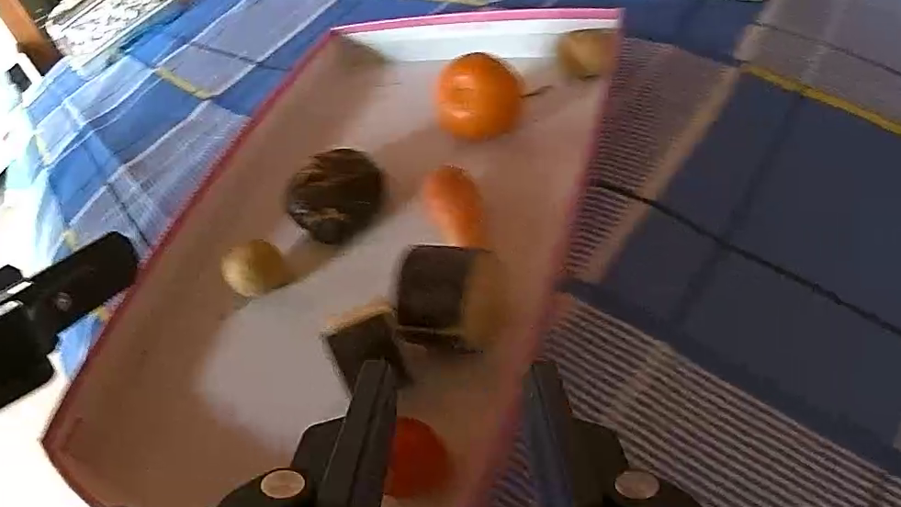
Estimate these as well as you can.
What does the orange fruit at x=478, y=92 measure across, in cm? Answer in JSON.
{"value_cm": 4.0}
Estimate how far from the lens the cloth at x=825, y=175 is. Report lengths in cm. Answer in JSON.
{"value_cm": 20.7}
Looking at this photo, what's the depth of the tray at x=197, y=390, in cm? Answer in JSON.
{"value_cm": 21.9}
